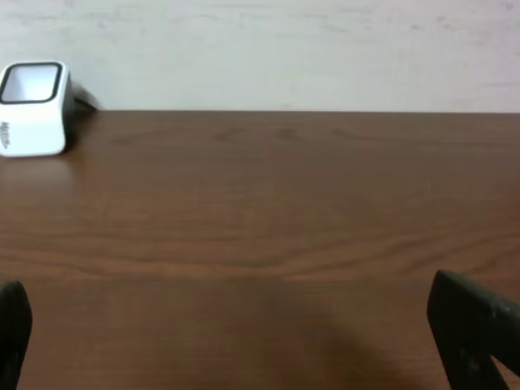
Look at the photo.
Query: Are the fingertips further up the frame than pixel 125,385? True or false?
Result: true
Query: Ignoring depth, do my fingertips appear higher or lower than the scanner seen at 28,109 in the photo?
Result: lower
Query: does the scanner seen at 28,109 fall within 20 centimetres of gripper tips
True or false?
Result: false
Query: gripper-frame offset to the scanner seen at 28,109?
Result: 22.7 centimetres left, 5.1 centimetres down and 36.6 centimetres forward
